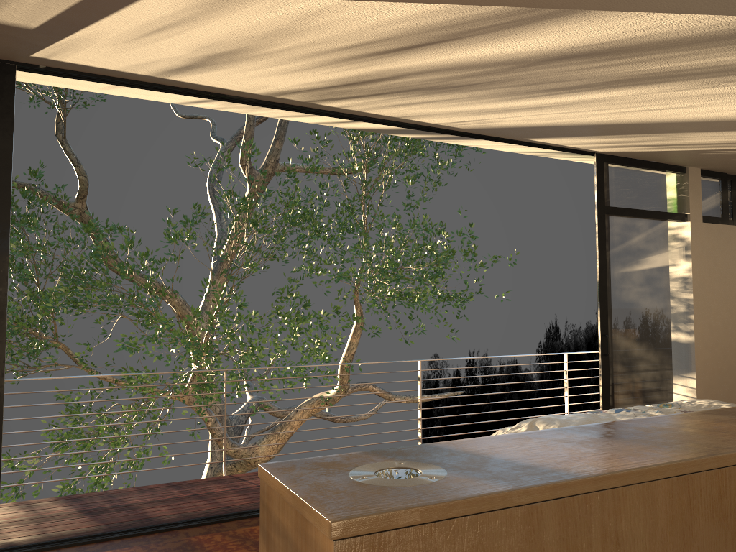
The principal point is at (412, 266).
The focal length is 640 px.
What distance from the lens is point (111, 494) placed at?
4165 mm

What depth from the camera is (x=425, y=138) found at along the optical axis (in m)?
5.21

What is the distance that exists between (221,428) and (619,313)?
781 cm

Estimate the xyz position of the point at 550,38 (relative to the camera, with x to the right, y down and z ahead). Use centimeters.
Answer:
(49, -80, 223)

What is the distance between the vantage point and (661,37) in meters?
2.14

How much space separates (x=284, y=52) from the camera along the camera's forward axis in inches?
106

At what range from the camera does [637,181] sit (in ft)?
17.8

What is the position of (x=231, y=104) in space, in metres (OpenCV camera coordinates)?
(-1.19, -1.07, 4.18)

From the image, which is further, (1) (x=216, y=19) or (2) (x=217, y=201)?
(2) (x=217, y=201)

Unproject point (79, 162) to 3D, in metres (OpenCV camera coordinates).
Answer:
(-5.36, -1.68, 10.23)

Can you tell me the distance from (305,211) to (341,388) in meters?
4.07

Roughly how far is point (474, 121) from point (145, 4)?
231cm

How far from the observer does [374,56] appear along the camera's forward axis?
104 inches

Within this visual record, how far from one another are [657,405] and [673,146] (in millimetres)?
1838

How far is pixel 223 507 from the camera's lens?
3.89 metres

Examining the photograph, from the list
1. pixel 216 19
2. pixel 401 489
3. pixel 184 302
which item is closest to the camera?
pixel 401 489

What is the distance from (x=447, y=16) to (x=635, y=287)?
381 cm

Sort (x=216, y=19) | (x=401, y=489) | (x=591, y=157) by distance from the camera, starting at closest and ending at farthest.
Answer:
(x=401, y=489), (x=216, y=19), (x=591, y=157)

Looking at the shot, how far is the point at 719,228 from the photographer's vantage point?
583cm

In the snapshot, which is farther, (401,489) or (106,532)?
(106,532)

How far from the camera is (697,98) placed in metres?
2.98

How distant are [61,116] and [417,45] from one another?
9079 mm

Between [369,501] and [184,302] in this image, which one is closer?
[369,501]
